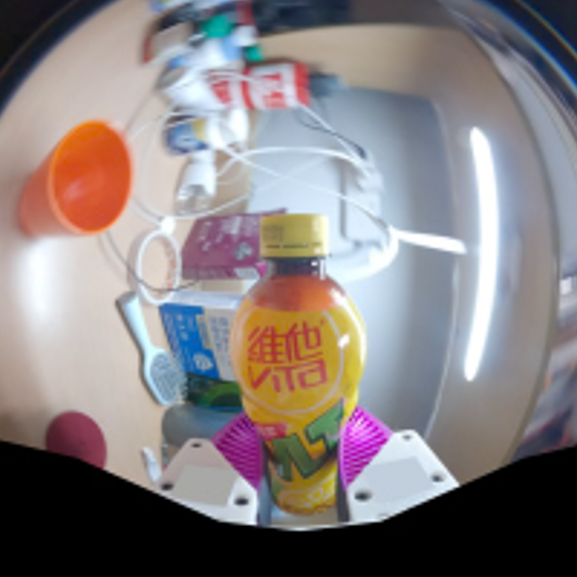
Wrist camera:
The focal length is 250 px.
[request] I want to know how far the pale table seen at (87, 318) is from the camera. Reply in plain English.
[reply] The estimated depth of the pale table seen at (87, 318) from the camera is 18.9 cm.
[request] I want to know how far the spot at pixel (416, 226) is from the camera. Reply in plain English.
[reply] The estimated depth of the spot at pixel (416, 226) from the camera is 49.1 cm.
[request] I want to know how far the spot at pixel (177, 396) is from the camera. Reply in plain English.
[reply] The estimated depth of the spot at pixel (177, 396) from the camera is 31.2 cm.
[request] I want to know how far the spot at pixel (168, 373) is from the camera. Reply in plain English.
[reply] The estimated depth of the spot at pixel (168, 373) from the camera is 30.7 cm.
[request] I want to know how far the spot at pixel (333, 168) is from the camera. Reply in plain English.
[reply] The estimated depth of the spot at pixel (333, 168) from the camera is 50.8 cm.
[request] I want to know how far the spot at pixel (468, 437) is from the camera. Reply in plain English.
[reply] The estimated depth of the spot at pixel (468, 437) from the camera is 28.6 cm.
